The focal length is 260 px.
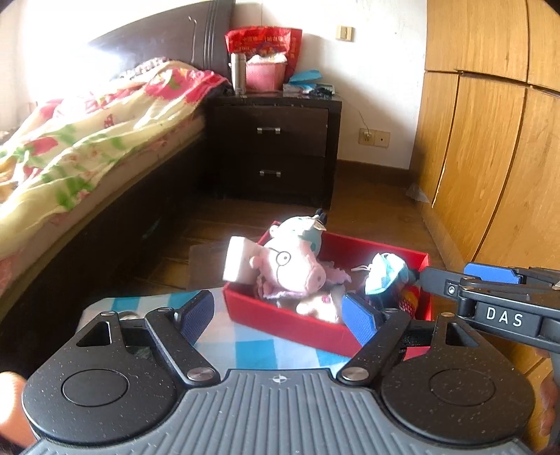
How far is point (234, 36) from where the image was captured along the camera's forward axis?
921mm

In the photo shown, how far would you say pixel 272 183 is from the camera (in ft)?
3.521

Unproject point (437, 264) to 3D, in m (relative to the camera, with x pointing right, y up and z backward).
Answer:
(0.575, -0.102, -0.829)

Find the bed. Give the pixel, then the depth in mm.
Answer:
(88, 140), 483 mm

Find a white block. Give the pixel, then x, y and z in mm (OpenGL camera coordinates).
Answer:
[238, 259], at (-51, -28, -322)

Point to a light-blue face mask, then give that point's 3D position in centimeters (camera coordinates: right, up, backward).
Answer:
(383, 271), at (11.6, -3.9, -27.4)

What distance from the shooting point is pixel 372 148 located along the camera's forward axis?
4.121 ft

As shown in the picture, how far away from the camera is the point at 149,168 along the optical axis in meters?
0.680

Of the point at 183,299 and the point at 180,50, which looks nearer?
the point at 183,299

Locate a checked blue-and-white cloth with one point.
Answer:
(245,343)

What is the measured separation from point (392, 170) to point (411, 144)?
0.181 meters

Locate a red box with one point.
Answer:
(280,319)

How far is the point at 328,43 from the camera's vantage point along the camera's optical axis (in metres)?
0.988

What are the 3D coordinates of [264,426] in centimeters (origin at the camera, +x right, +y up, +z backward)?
(-0.3, -3.9, -4.4)

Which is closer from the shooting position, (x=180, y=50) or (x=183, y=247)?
(x=183, y=247)

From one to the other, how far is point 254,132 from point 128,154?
21.04 inches

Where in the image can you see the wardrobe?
(490, 140)

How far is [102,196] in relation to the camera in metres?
0.495

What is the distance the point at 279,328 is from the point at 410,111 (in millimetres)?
1252

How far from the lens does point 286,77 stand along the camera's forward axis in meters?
1.054

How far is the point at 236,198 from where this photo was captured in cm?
115.8

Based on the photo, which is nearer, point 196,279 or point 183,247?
point 196,279

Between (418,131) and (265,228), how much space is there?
35.44 inches
